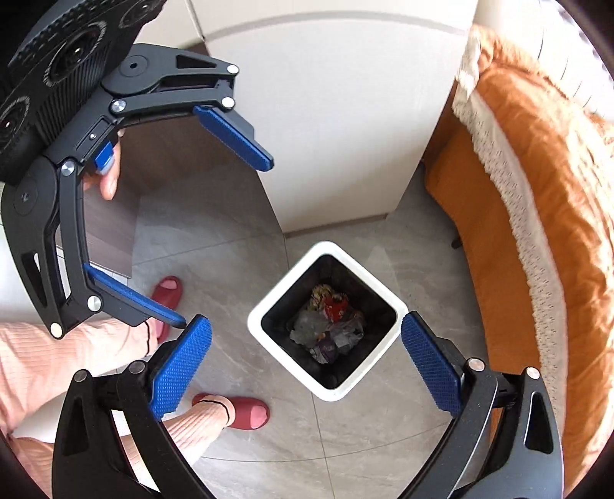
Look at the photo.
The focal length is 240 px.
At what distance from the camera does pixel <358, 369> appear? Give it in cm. 33.0 cm.
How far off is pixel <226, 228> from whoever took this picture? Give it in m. 0.751 m.
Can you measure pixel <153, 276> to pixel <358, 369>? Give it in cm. 75.2 cm.
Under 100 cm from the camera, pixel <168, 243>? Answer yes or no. Yes.
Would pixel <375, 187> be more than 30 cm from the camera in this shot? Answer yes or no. Yes.
